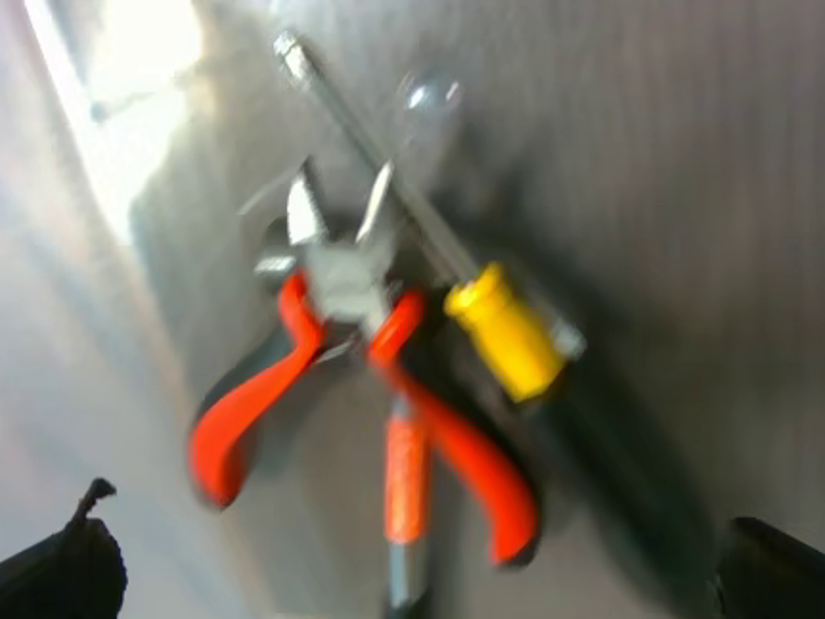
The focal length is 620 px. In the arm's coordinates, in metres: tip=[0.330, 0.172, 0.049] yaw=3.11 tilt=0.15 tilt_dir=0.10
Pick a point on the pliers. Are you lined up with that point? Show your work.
Pliers: at (335, 294)
Spot straight below the gripper: (437, 452)
Error right in the image ≈ -0.018 m
Error up in the image ≈ 0.032 m
Image right, in the arm's axes = (cos(yaw), sin(yaw)) = (cos(3.11), sin(3.11)) = (-1.000, 0.032)
Image up, in the arm's axes = (-sin(yaw), cos(yaw)) = (-0.032, -1.000)
Move = error right × image right + error up × image up = -0.018 × (-1.000, 0.032) + 0.032 × (-0.032, -1.000) = (0.017, -0.033) m
New position = tip + move = (0.330, 0.172) + (0.017, -0.033) = (0.347, 0.139) m
Distance to move = √(0.017² + (-0.033)²) = 0.037 m
Lined up (within 0.02 m)? 0.037 ≥ 0.02, so no
